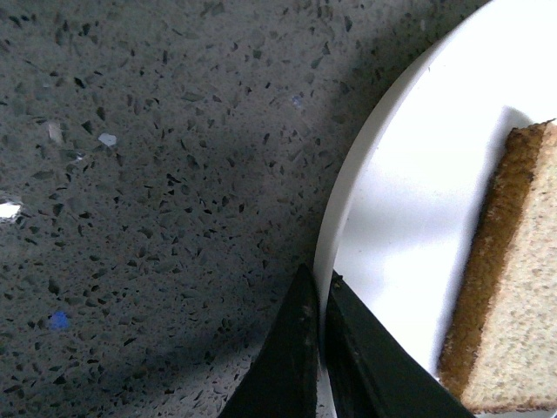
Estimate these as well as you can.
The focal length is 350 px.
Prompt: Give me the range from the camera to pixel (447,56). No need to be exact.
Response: 0.10 m or so.

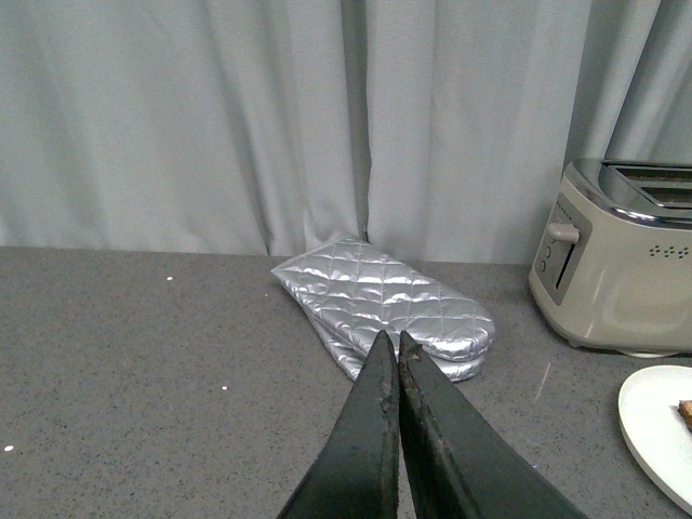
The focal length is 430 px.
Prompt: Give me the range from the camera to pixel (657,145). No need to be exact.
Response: 0.58 m or so.

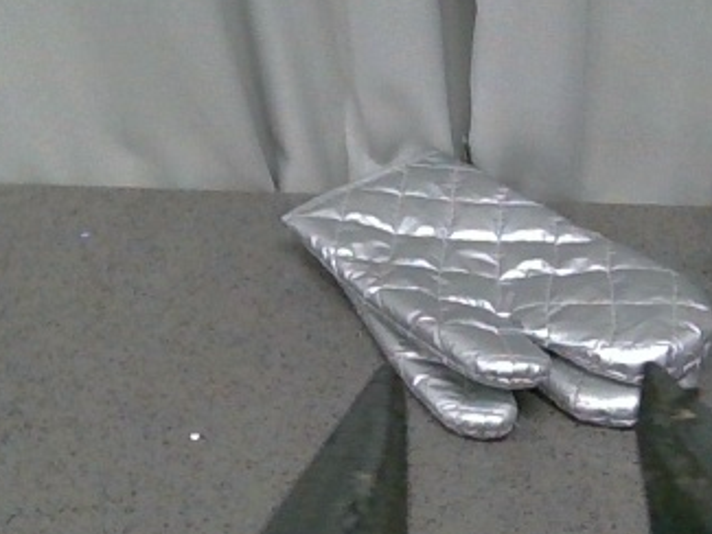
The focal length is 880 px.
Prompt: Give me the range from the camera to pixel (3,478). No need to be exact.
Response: 0.47 m or so.

